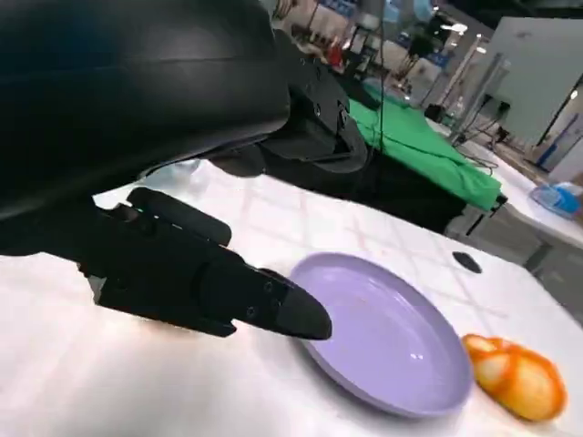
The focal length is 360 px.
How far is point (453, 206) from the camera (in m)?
0.87
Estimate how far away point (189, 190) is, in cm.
46.2
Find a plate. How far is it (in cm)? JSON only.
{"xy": [392, 350], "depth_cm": 35.7}
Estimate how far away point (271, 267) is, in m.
0.40
